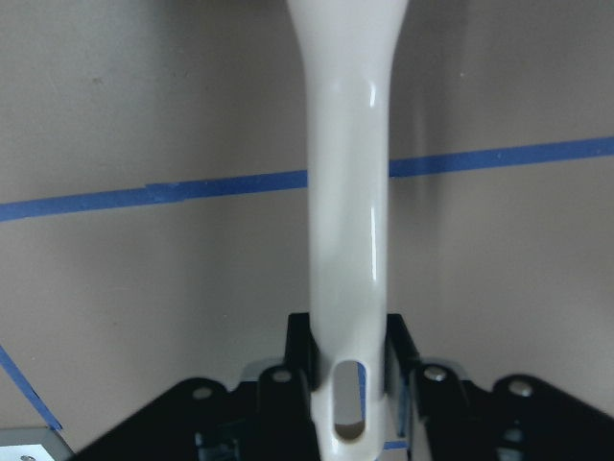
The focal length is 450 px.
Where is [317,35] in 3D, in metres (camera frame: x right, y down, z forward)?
(0.001, -0.053, 0.123)

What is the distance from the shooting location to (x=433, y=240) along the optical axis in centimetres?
24.4

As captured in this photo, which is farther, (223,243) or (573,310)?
(573,310)

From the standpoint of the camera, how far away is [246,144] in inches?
8.37

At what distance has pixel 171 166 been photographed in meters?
0.219

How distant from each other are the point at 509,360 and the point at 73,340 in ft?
0.942

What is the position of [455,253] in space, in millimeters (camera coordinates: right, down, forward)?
(78, 13, 249)

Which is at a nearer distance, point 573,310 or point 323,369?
point 323,369

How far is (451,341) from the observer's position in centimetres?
28.9

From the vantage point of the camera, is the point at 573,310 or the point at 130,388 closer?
the point at 573,310

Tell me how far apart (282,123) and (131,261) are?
11.9 centimetres

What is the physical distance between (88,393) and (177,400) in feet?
0.880

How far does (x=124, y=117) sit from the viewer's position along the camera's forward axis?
20.5 cm

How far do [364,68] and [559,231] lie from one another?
17.3 cm

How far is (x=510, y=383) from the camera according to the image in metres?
0.107

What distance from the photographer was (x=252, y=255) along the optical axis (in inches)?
9.86

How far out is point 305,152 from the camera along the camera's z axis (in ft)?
0.706

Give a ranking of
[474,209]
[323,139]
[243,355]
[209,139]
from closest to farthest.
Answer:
[323,139] → [209,139] → [474,209] → [243,355]

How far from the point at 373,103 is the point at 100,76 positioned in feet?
0.435

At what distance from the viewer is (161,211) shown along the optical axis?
9.20 inches

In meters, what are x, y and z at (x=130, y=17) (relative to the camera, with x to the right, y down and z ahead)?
(-0.074, -0.085, 0.181)

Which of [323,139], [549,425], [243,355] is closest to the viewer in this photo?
[549,425]

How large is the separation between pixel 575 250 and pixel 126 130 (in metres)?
0.242
